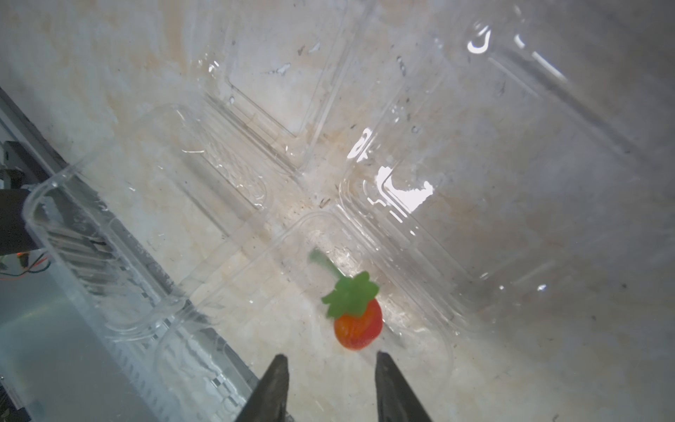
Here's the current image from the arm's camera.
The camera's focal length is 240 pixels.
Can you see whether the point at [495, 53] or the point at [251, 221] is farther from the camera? the point at [251, 221]
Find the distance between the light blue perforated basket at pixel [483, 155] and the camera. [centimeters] not found
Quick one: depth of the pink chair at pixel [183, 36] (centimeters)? no pink chair visible
